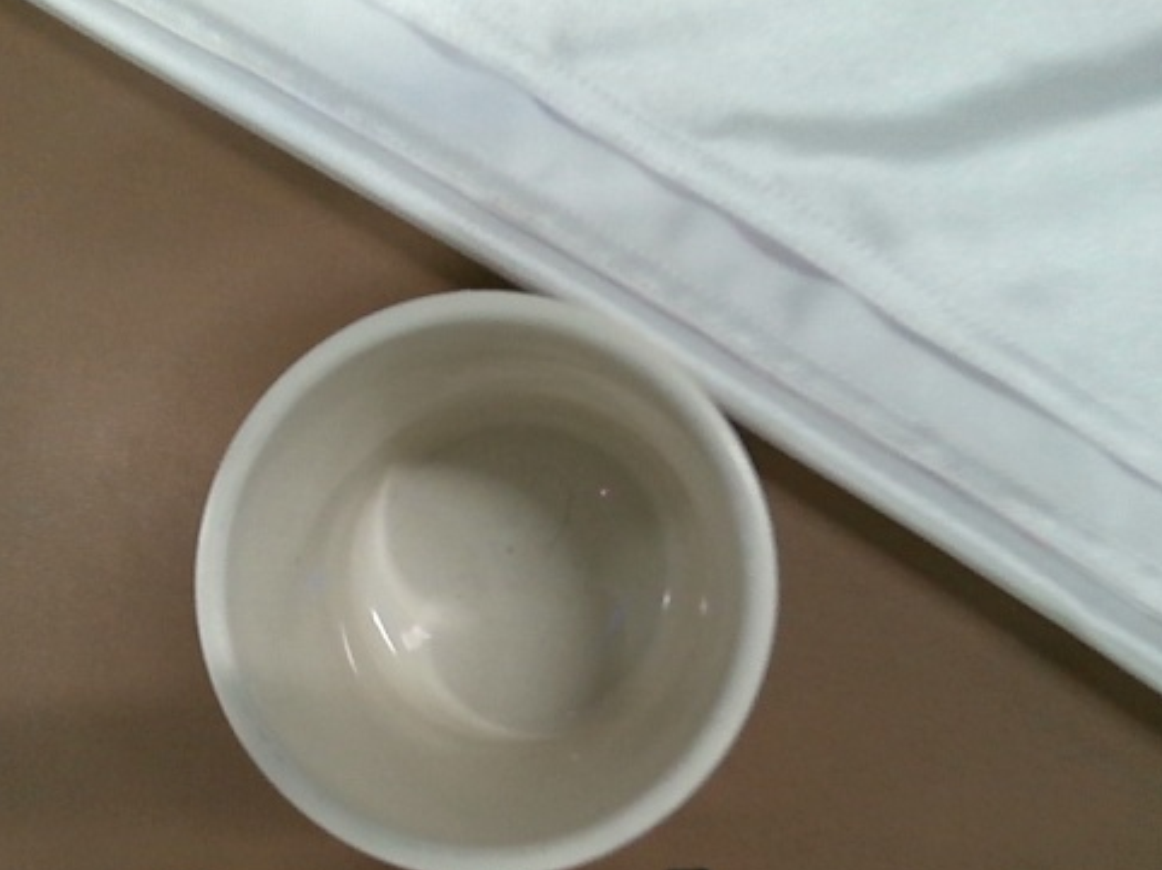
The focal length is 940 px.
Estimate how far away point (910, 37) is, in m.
0.212
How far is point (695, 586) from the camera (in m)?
0.202
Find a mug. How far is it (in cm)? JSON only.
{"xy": [485, 569], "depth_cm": 21.8}
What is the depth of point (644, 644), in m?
0.215
